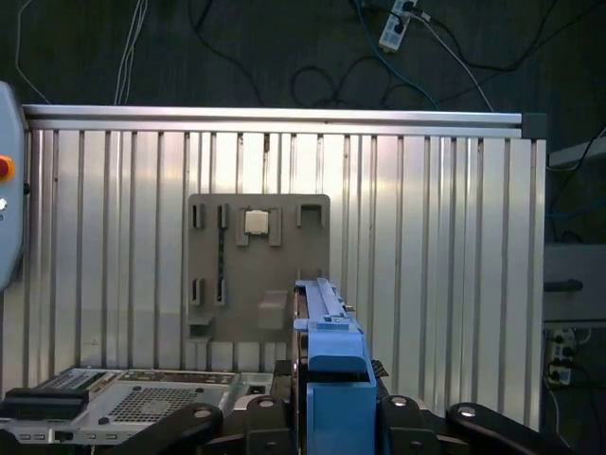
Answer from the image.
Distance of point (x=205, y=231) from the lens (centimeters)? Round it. 55 cm
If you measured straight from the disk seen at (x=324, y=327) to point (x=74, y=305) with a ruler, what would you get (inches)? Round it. 22 in
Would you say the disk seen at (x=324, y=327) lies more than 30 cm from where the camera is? nope
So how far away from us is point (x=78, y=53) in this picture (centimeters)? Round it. 142 cm
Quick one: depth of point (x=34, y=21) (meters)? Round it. 1.43 m
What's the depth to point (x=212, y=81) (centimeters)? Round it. 141 cm
